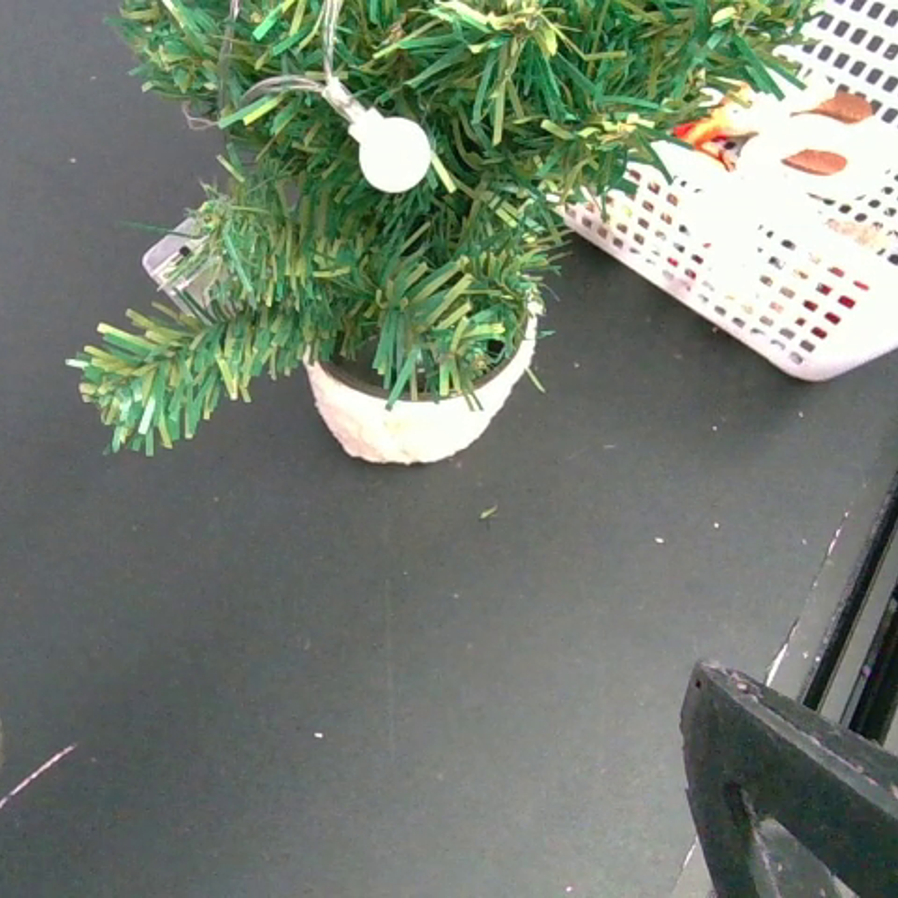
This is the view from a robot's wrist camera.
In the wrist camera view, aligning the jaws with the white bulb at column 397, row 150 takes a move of 1.1 centimetres right and 6.2 centimetres up.
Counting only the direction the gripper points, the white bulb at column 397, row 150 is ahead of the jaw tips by 10.0 centimetres.
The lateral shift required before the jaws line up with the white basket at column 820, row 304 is 20.0 centimetres right.
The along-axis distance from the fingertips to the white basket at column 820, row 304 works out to 23.7 centimetres.
